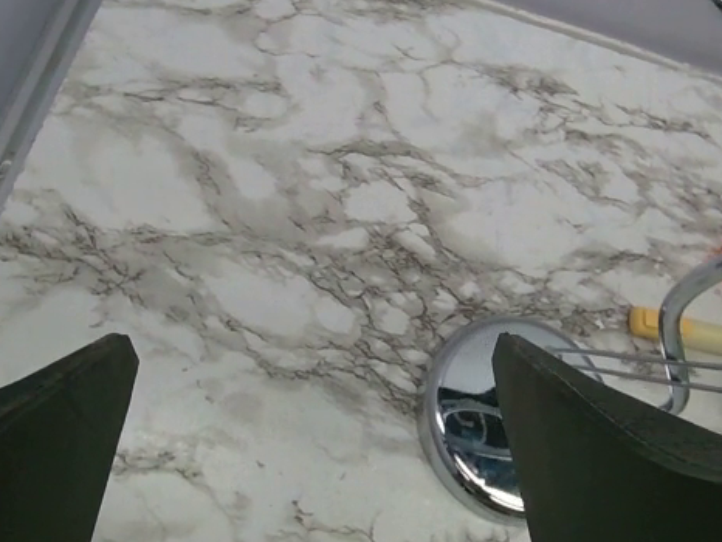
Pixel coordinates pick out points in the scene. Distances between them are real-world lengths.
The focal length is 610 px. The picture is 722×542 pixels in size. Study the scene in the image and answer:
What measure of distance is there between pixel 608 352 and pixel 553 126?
21.5cm

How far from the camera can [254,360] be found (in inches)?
16.51

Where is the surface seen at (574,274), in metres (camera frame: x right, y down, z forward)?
(0.176, 0.003, 0.507)

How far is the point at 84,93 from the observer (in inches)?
18.41

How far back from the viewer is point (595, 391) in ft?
0.344

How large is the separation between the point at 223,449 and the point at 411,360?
0.146m

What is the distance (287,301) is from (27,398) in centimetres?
34.3

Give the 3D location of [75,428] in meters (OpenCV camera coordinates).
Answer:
(-0.055, 0.030, 0.113)

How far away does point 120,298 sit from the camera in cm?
41.4

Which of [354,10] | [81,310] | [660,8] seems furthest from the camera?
[660,8]

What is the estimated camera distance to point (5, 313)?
392mm

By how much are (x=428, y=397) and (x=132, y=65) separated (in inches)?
13.84

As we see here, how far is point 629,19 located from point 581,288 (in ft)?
1.008

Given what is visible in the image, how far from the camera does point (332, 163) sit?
19.50 inches

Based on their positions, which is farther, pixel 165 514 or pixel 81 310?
pixel 81 310

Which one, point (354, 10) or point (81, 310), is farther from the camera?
point (354, 10)

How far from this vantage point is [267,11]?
54.1cm

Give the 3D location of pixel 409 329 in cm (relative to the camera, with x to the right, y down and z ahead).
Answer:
(3.6, 4.3, 45.5)

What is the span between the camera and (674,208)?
561 mm

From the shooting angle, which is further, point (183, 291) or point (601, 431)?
point (183, 291)

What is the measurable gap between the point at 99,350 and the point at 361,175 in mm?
384

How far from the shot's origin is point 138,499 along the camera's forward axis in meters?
0.369

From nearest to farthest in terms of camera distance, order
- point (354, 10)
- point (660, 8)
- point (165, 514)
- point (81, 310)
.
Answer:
point (165, 514), point (81, 310), point (354, 10), point (660, 8)
